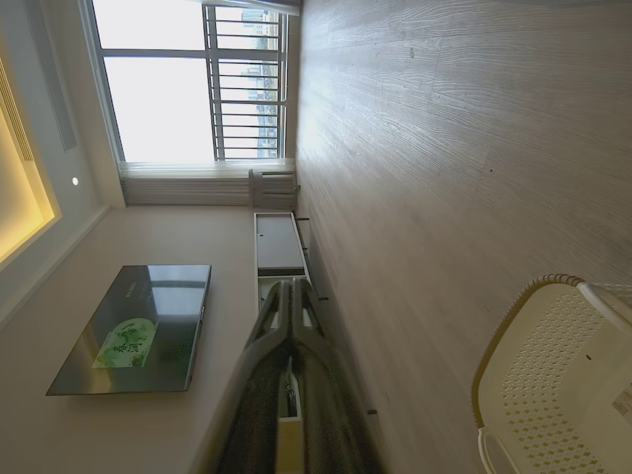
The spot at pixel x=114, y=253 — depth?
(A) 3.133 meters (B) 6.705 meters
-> A
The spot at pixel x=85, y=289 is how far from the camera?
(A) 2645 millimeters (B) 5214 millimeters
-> A
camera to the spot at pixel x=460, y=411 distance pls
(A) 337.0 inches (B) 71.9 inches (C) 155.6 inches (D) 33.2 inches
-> D
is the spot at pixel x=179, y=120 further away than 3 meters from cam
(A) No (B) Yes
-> B
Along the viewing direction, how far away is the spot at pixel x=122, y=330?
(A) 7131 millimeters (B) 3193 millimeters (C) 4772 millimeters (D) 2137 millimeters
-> D
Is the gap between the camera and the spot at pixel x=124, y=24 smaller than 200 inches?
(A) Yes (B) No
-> A
